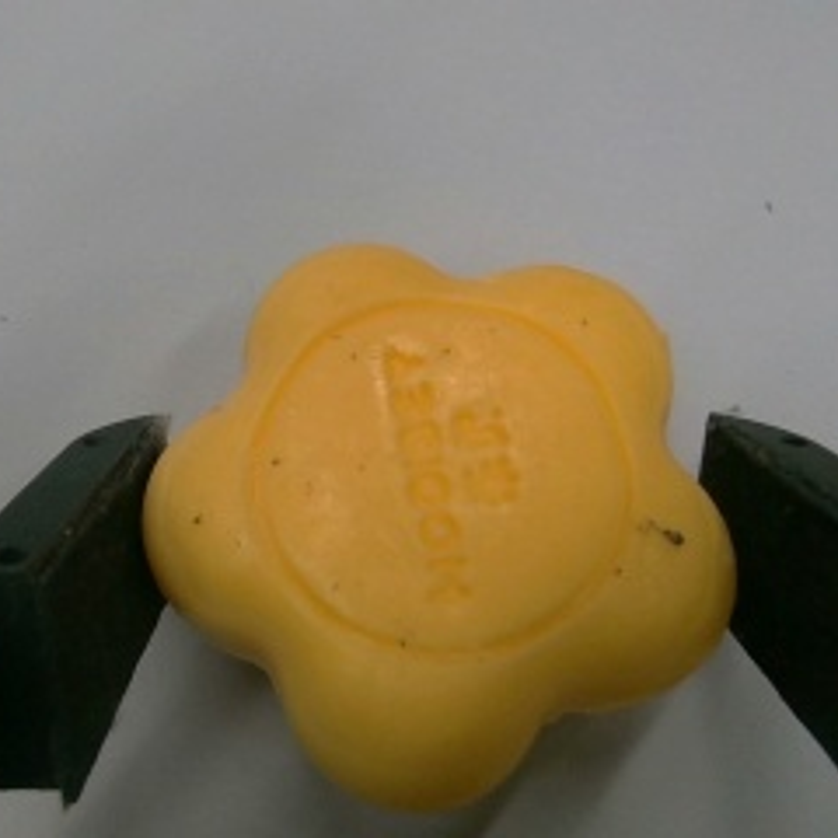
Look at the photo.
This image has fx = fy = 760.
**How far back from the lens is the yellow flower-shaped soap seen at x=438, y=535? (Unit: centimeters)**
7 centimeters

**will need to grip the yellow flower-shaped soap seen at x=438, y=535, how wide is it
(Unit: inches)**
2 inches

